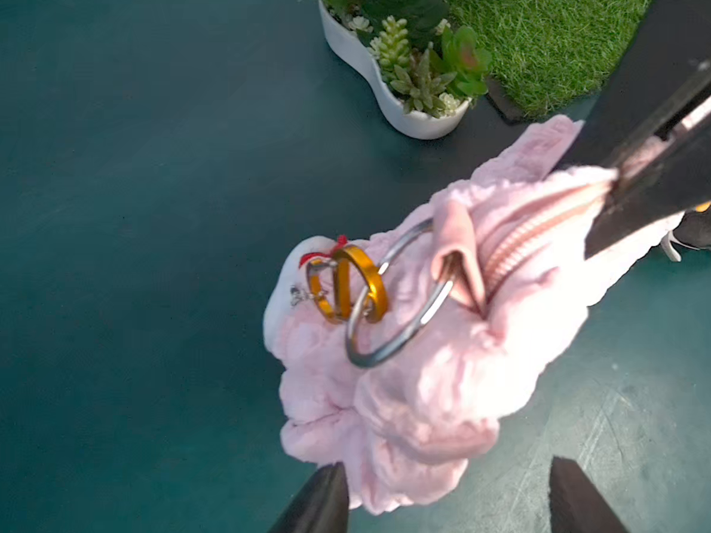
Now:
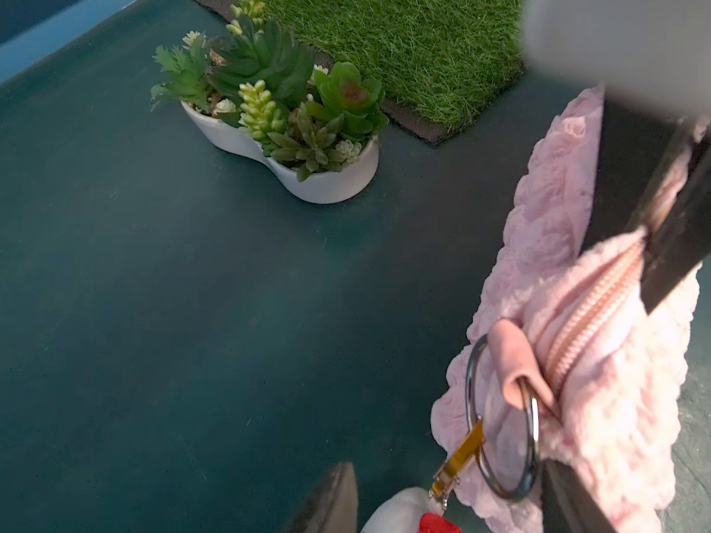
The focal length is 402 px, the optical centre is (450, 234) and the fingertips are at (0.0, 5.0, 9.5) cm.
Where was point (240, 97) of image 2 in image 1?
[382, 25]
